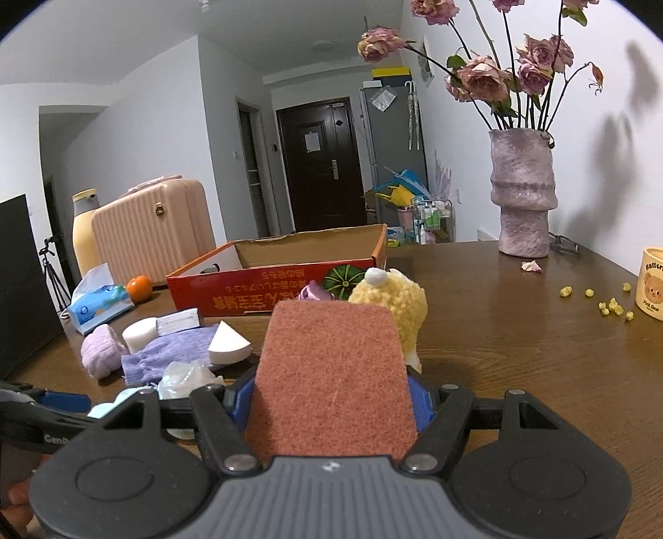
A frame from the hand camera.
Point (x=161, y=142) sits 2469 millimetres from the camera.
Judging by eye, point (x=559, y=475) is 42 millimetres from the camera.
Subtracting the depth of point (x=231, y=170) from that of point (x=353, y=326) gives -2822 millimetres.
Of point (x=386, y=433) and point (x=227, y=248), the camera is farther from point (x=227, y=248).
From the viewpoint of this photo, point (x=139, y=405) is 74 millimetres away.
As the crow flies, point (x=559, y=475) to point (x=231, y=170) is 3440 millimetres.
